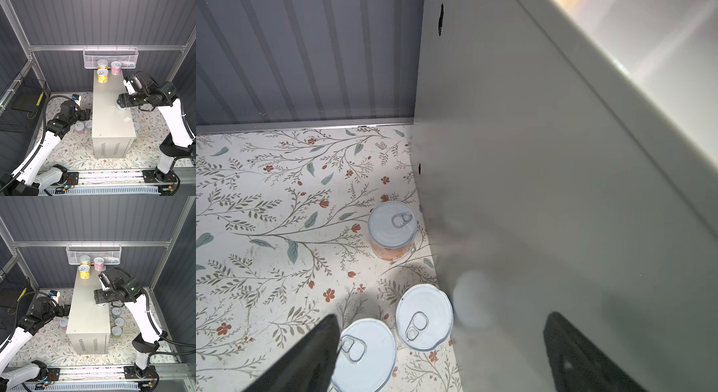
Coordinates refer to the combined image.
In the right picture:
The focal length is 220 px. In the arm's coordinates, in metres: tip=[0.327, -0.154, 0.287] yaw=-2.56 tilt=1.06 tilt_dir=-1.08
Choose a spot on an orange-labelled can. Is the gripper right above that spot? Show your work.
Orange-labelled can: pixel (392, 225)
Where the gripper would land: (411, 348)
Gap right in the image ≈ -0.039 m
Gap up in the image ≈ 0.150 m
Image right, in the arm's axes = (cos(yaw), sin(yaw)) = (cos(-2.56), sin(-2.56)) = (-0.836, -0.549)
Image up, in the arm's axes = (-sin(yaw), cos(yaw)) = (0.549, -0.836)
Move = gap right × image right + gap up × image up = -0.039 × (-0.836, -0.549) + 0.150 × (0.549, -0.836) = (0.115, -0.104) m
New position = tip + move = (0.327, -0.154) + (0.115, -0.104) = (0.442, -0.258) m
Length of the move = √(0.115² + (-0.104)²) = 0.155 m
Lined up (within 0.02 m)? 0.155 ≥ 0.02, so no
